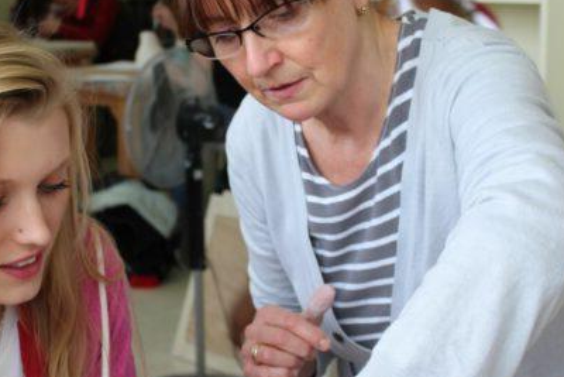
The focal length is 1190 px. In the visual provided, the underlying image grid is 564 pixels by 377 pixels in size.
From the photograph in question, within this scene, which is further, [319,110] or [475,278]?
[319,110]

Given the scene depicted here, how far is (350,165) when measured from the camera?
1.43 m

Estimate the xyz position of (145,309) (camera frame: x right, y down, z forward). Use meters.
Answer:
(-0.60, 0.53, 5.19)

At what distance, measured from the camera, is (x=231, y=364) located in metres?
4.45

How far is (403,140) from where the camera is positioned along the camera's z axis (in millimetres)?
1363

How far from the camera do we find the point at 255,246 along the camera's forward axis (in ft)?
5.18

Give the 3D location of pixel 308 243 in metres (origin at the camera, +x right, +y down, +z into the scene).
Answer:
(0.03, 0.07, 1.46)

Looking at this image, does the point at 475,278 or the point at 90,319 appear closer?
the point at 475,278

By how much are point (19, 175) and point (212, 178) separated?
3.89 m

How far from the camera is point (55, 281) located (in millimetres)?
1456

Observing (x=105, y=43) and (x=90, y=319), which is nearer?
(x=90, y=319)

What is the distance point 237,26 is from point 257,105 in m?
0.27

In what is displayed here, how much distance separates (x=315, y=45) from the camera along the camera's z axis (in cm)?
127

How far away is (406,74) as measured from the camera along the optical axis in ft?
4.52

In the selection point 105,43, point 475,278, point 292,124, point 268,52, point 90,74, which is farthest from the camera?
point 105,43

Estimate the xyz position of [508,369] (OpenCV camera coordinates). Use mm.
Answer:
(187, 150, 992)

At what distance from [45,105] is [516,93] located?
1.71 ft

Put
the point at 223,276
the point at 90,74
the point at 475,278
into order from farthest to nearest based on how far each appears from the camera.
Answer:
the point at 90,74 > the point at 223,276 > the point at 475,278

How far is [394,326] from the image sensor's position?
996 millimetres

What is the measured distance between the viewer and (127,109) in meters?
4.24

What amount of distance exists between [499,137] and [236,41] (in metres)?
0.30

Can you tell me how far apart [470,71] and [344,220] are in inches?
9.6

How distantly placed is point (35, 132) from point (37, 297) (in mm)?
240
